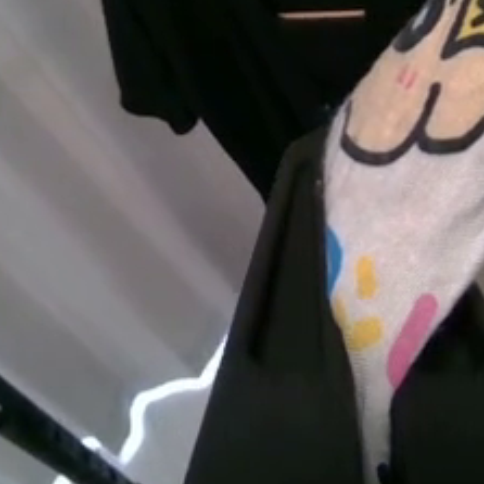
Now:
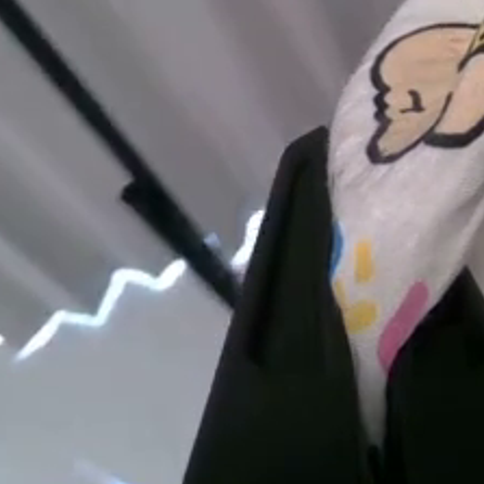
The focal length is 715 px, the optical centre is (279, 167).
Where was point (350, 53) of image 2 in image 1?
[195, 231]
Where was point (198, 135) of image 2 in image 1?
[63, 339]
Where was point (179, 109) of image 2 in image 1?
[39, 318]
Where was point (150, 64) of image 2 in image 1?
[3, 280]
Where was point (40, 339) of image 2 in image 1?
out of view
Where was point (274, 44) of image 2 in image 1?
[122, 237]
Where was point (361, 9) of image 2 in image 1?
[196, 191]
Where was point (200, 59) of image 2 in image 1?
[53, 266]
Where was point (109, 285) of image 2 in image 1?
out of view
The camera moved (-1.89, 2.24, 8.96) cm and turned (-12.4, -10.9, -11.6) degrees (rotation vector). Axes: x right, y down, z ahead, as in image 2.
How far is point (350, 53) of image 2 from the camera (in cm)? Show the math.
Same point in image 1: (195, 231)
Lens distortion: small
With the camera's turn undone = (195, 231) rotated by (12.4, 10.9, 11.6) degrees = (336, 72)
Shift in y = 72 − 53 = 19 px
Pixels from centre = 72 − 167 = -95 px
Depth = (focal length × move down − pixels from centre × move ahead) / shift = (715 × 2.24 − (-95) × 8.96) / 19 = (1601.6 − (-851.2)) / 19 = 2452.8 / 19 = 129.1 cm
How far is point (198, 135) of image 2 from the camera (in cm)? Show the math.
Same point in image 1: (63, 339)
Lens distortion: small
With the camera's turn undone = (63, 339) rotated by (12.4, 10.9, 11.6) degrees = (195, 148)
Shift in y = 148 − 135 = 13 px
Pixels from centre = 148 − 167 = -19 px
Depth = (focal length × move down − pixels from centre × move ahead) / shift = (715 × 2.24 − (-19) × 8.96) / 13 = (1601.6 − (-170.24)) / 13 = 1771.84 / 13 = 136.3 cm
